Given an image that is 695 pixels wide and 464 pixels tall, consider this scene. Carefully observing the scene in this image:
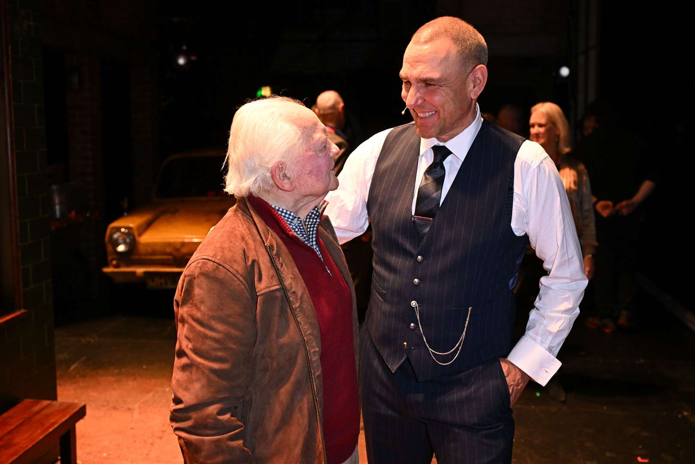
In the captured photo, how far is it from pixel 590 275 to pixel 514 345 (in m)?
2.46

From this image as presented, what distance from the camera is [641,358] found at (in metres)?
5.86

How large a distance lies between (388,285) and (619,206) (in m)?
4.90

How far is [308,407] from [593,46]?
918 centimetres

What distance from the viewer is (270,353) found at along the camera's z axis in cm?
184

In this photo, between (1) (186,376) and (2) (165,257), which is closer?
(1) (186,376)

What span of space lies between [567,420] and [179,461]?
243 centimetres

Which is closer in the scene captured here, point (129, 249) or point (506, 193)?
point (506, 193)

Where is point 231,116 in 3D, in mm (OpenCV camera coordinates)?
(-2725, -2705, 16797)

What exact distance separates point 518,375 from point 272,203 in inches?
38.1

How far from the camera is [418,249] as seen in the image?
7.46 ft

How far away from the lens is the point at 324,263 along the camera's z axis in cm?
208

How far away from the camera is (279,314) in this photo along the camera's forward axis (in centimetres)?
185

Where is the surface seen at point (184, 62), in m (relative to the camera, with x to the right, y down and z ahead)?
(-2.71, -2.82, 11.94)

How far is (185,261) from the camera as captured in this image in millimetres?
6613

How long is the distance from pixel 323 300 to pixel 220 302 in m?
0.33

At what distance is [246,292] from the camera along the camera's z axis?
1790 millimetres

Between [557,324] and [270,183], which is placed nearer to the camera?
[270,183]

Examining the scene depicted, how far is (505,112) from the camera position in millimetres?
5906

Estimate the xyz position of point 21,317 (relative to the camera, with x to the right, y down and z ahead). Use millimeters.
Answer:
(-1751, 460, 3857)

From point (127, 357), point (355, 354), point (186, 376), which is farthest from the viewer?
point (127, 357)

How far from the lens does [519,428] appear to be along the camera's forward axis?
451 cm

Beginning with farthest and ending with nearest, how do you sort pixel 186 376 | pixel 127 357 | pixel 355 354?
pixel 127 357, pixel 355 354, pixel 186 376
